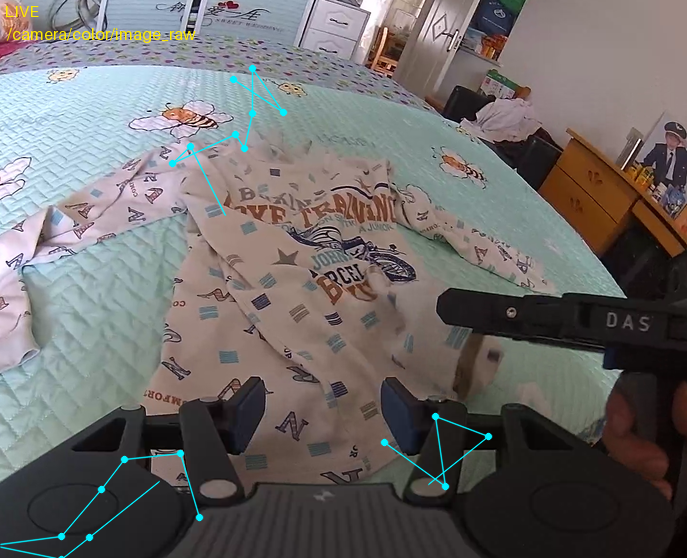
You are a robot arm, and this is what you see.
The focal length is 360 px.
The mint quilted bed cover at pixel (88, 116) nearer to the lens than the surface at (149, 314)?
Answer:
No
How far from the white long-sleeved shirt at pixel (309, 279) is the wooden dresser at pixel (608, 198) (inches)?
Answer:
55.9 inches
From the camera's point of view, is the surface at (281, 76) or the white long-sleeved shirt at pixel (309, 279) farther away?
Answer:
The surface at (281, 76)
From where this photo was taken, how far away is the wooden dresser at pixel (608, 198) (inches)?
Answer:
44.5 inches
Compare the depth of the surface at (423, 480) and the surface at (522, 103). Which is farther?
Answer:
The surface at (522, 103)
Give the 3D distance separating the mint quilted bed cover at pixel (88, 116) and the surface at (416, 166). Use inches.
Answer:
23.1 inches
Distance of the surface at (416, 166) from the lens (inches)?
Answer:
25.6 inches
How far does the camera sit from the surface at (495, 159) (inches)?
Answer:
37.3 inches
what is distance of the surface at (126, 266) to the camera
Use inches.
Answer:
10.0 inches
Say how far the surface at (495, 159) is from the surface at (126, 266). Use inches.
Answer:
39.1 inches
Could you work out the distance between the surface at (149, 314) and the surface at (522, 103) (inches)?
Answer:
90.5 inches
